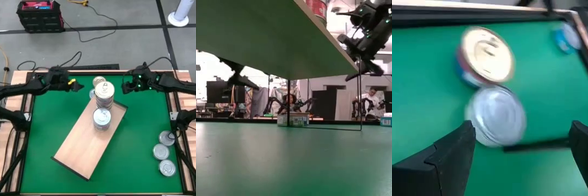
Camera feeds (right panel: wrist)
The lateral and vertical move bringing the gripper in line with the bluish tin at <564, 38> is 15.2 cm to the right and 4.8 cm up.
Depth-wise, along the approach, the bluish tin at <564, 38> lies in front of the fingers by 41.4 cm.
